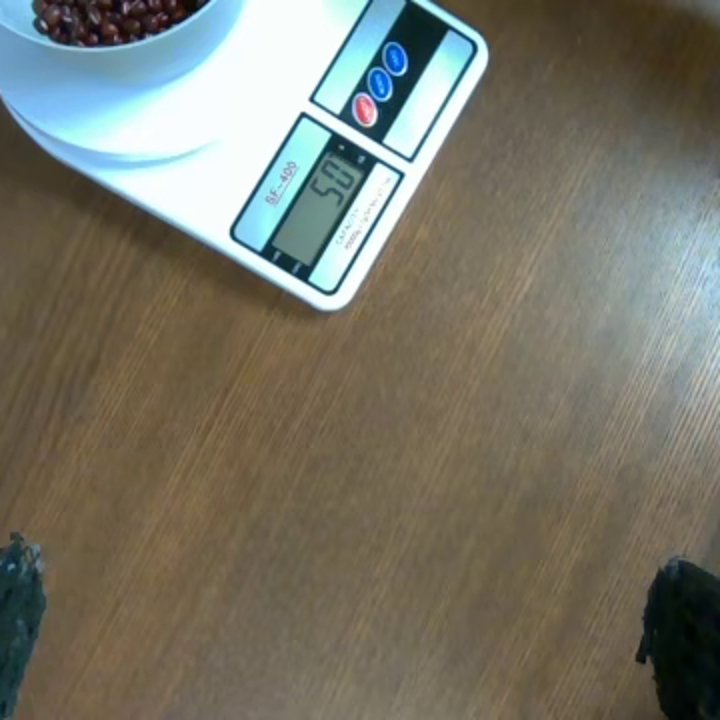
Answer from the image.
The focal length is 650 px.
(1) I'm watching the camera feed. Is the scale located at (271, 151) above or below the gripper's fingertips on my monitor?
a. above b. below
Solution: a
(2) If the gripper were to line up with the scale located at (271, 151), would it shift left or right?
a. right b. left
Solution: b
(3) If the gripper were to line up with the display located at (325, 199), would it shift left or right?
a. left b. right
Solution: a
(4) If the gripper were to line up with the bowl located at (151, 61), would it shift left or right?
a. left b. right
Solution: a
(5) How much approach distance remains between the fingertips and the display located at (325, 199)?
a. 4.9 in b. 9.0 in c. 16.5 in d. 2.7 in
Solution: b
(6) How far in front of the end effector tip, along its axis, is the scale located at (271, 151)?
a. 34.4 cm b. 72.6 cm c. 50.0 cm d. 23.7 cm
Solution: d
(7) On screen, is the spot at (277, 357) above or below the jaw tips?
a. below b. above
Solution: b
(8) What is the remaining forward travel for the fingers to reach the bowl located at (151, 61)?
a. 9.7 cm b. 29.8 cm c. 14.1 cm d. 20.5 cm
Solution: d
